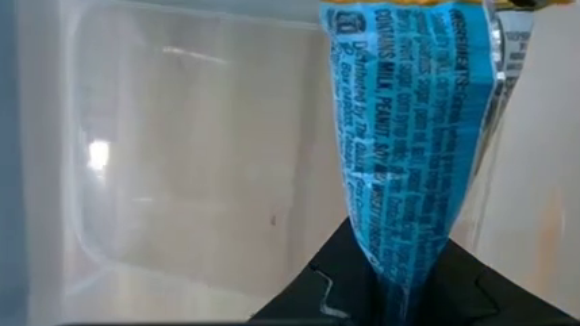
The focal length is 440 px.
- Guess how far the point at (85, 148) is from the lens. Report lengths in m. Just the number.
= 0.207
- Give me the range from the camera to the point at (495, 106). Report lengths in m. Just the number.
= 0.060
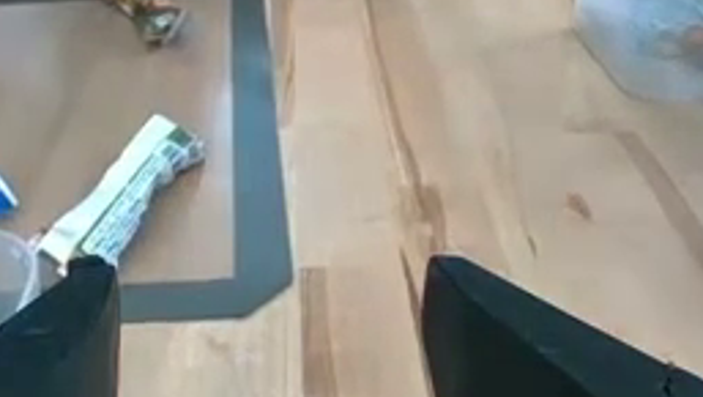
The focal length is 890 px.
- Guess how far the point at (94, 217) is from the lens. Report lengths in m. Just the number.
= 0.374
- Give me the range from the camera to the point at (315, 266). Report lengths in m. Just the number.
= 0.387
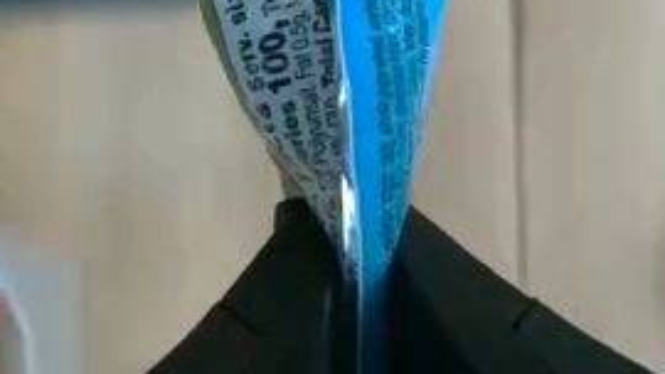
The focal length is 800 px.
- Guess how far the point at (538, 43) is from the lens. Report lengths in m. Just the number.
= 0.236
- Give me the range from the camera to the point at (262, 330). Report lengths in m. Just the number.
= 0.070
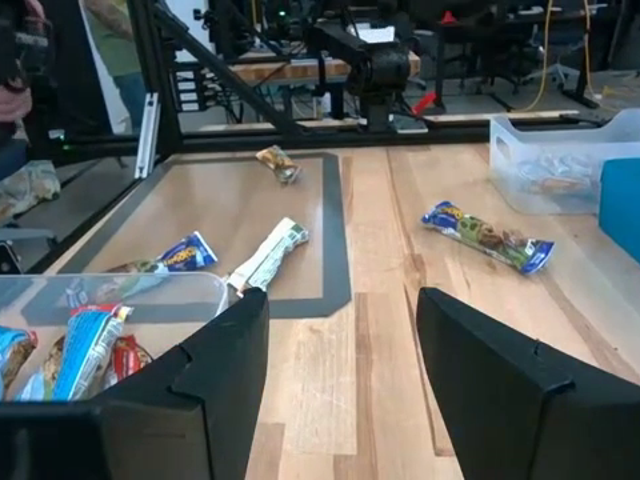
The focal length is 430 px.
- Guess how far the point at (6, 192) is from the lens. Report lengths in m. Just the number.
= 2.443
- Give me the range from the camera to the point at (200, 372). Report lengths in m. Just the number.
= 0.064
